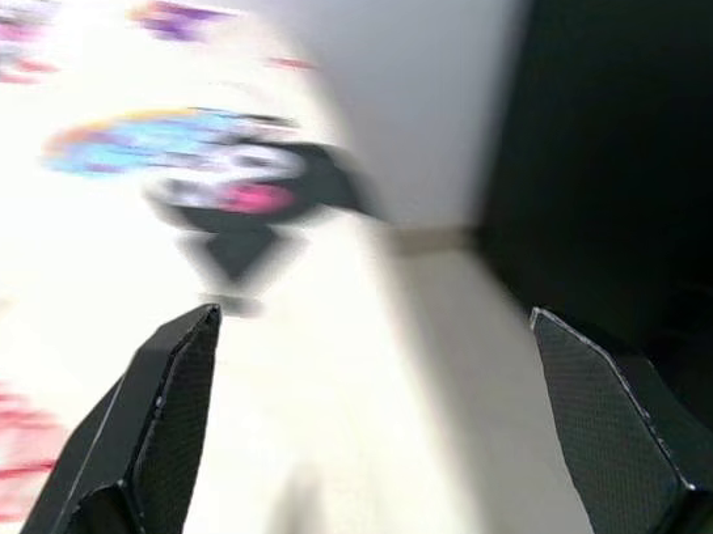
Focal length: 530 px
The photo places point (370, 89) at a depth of 0.874 m.
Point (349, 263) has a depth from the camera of 0.297 m.
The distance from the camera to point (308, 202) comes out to 0.348 m.
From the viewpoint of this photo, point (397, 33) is 0.842 m away.
